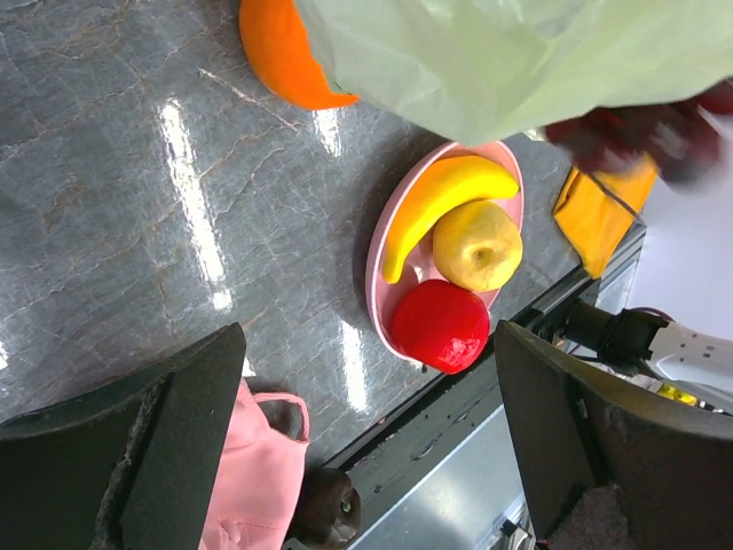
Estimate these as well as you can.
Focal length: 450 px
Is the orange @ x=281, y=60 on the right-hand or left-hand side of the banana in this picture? left
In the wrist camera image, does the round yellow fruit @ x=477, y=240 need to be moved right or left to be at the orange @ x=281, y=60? left
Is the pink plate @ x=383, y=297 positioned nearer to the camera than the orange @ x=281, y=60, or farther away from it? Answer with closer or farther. farther
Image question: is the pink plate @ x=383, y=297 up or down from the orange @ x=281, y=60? down
